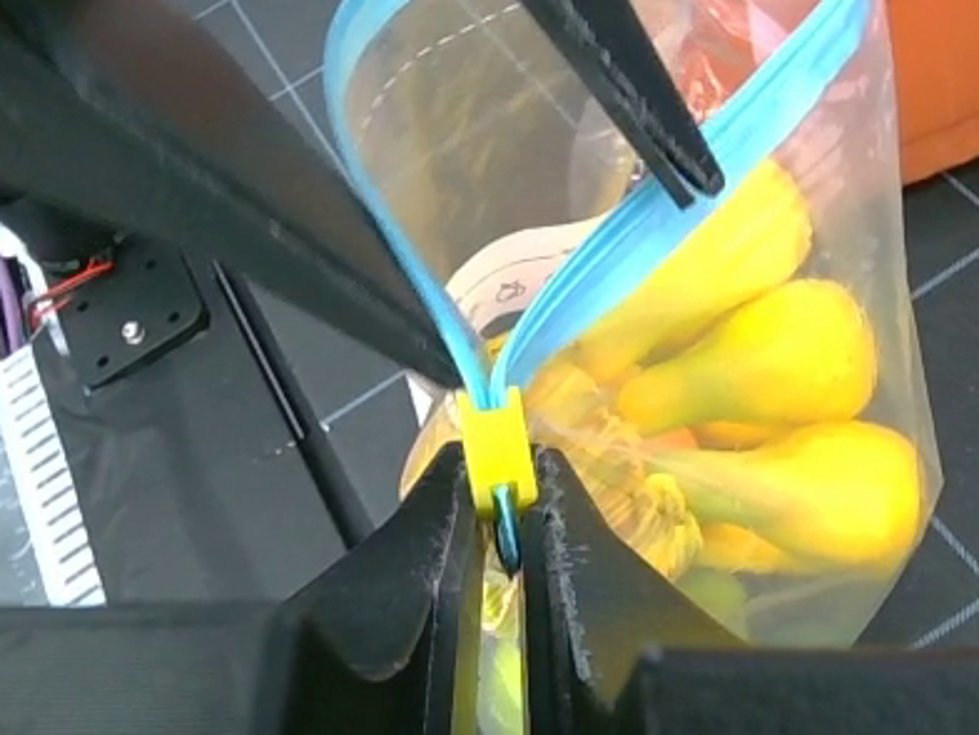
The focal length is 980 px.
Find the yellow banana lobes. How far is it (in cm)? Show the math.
Location: (790, 350)
Endpoints: (730, 314), (760, 440)
Apparent span = sqrt((760 - 730)**2 + (440 - 314)**2) = 130 px
Physical span ~ 2.6 cm
Depth = focal length * physical span / apparent span = 980 * 2.6 / 130 = 19.6 cm
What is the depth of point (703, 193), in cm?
12.3
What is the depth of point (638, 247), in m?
0.131
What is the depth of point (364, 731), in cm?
4.7
